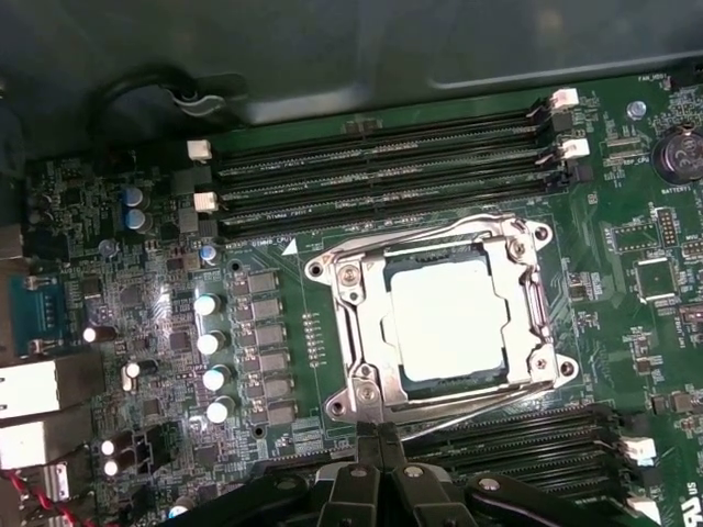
**Which is closest to the camera between point (499,46) and point (592,98)?**
point (499,46)

**How much distance separates the camera from point (531,78), in cm?**
roughly 17.9 cm

**Please tell me the depth of point (520,54) as seen from the camera. In cm, please.**
roughly 16.2 cm

**Distance between point (531,78) and point (292,122) please
In cm, please.**
roughly 10.1 cm

**Could you estimate how far point (573,333) is from the camera, in cm?**
roughly 17.7 cm

